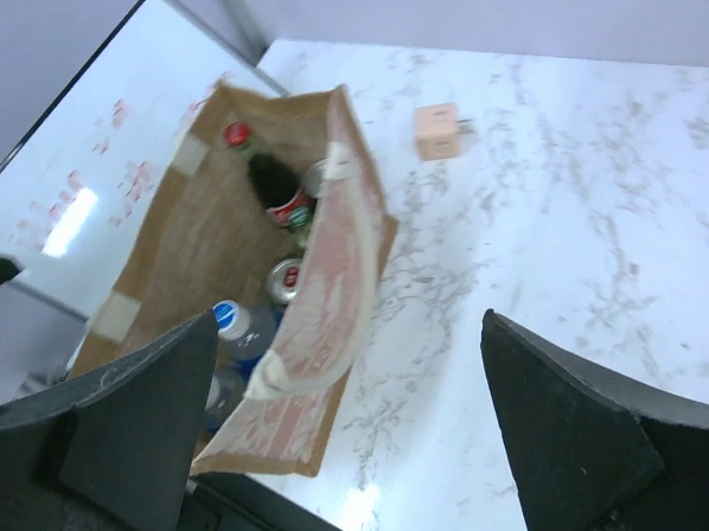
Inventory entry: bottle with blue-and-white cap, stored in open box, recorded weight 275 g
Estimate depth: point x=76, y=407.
around 7.8 centimetres
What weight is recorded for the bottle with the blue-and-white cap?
275 g
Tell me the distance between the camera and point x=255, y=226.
around 55.5 centimetres
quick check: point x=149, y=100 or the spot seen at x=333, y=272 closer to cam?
the spot seen at x=333, y=272
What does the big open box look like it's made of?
Cardboard
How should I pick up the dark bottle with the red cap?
Grip it gently and keep it upright
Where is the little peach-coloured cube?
The cube is on the white marbled surface, next to the open box.
